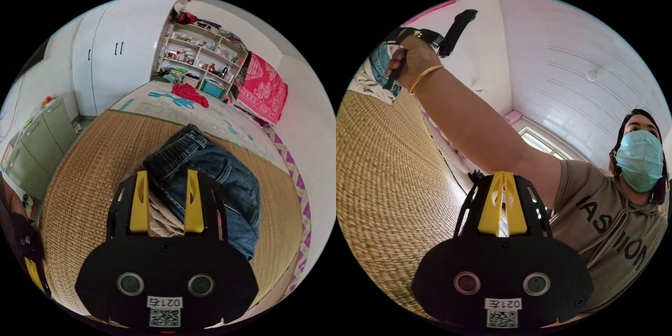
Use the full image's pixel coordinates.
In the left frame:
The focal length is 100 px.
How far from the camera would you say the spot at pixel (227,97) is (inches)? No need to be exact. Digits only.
65

